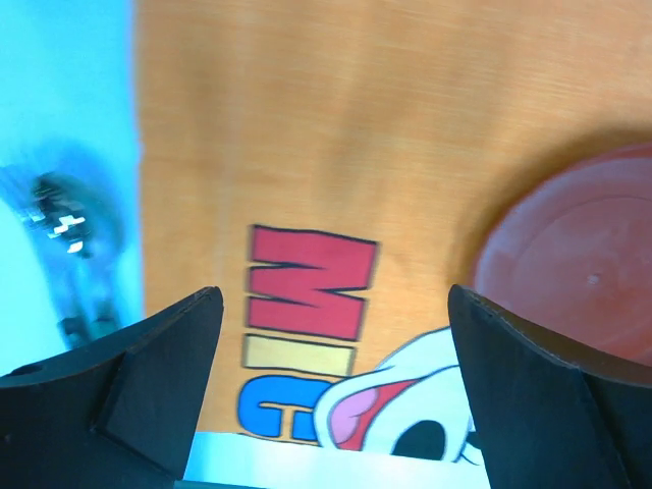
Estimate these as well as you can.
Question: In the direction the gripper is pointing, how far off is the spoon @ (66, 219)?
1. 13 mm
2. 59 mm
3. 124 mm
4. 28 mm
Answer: 2

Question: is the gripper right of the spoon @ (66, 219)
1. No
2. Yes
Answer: 2

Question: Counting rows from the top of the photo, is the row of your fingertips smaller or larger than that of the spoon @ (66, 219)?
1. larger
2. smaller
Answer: 1

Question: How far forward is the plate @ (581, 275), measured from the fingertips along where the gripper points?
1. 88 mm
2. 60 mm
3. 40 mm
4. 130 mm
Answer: 2

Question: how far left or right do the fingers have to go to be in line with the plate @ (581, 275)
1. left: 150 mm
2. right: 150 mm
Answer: 2

